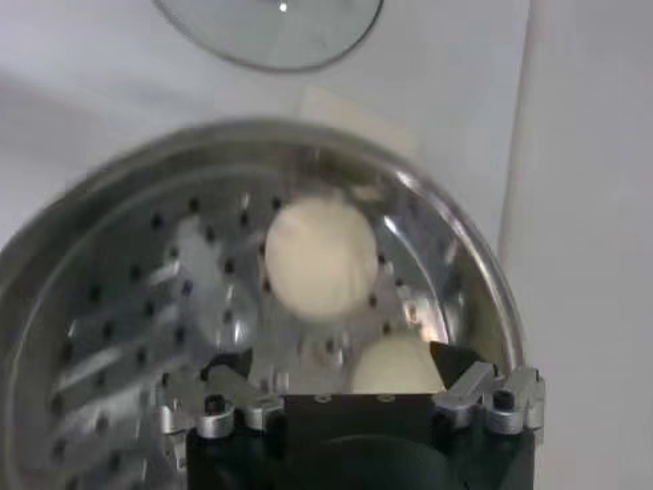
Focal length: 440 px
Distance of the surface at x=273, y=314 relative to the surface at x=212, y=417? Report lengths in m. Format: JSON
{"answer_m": 0.149}

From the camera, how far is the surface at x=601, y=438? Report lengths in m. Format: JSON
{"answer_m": 0.481}

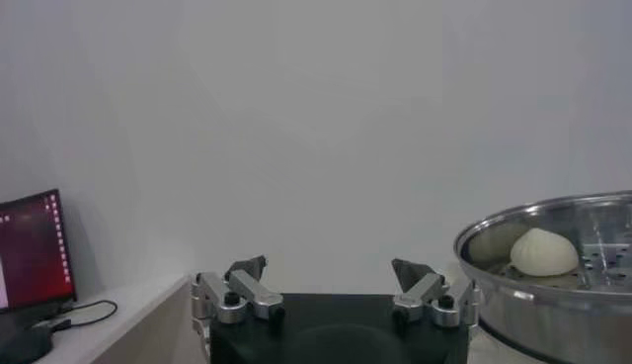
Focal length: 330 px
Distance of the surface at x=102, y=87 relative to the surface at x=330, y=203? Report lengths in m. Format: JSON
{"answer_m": 0.564}

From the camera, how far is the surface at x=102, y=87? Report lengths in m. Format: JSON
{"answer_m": 0.712}

